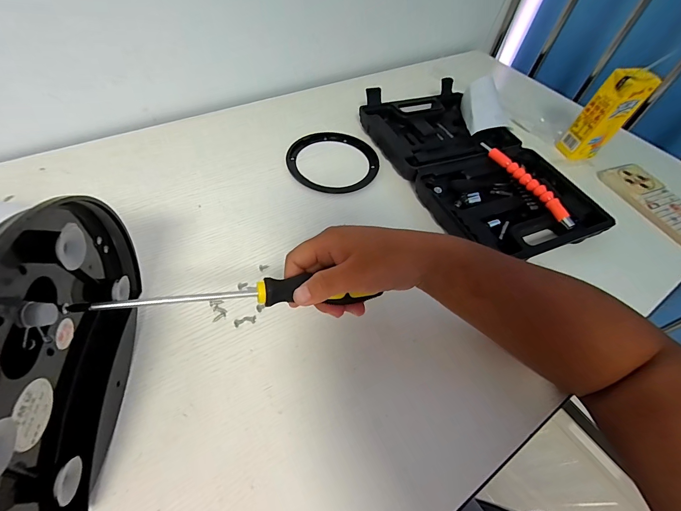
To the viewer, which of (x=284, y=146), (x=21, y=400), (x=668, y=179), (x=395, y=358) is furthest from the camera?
(x=668, y=179)

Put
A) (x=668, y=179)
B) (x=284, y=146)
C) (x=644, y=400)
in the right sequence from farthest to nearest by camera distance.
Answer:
(x=668, y=179) → (x=284, y=146) → (x=644, y=400)

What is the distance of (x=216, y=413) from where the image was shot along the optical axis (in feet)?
0.927

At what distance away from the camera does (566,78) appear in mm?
860

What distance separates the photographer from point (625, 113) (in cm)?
50.4

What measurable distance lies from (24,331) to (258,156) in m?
0.359

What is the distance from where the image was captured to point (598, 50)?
74.3 cm

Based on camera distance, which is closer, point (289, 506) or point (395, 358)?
point (289, 506)

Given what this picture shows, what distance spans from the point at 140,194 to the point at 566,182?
575mm

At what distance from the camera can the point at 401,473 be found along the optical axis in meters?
0.269

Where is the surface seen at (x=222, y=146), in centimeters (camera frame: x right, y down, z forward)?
(-17.6, -16.3, 50.1)

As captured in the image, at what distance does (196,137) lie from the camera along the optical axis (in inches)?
20.07

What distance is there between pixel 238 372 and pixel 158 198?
0.257 meters

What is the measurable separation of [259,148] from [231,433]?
382 millimetres

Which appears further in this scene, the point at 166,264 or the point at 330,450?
the point at 166,264

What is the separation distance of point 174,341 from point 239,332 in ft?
0.192

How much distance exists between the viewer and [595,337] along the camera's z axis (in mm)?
258

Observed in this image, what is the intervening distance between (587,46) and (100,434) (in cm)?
112.5

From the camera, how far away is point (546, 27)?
81.2 cm

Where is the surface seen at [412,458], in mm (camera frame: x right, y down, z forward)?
(59, 166, 274)

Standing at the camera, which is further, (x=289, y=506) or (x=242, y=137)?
(x=242, y=137)

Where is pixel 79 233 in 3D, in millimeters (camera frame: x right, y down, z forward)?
(-157, -13, 202)

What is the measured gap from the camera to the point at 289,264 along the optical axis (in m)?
0.276
